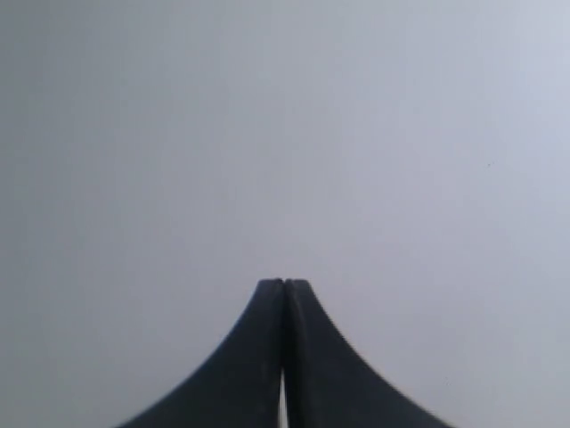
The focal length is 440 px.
Q: Am I right that the point at <387, 409> is closer to the camera than the point at <474, 384>, or not? Return JSON.
A: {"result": true}
Q: depth of the point at <137, 65>
[mm] No need to be exact. Return JSON.
A: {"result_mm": 657}
Q: is the point at <346, 271> closer than 360 millimetres to the camera
Return JSON.
A: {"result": false}
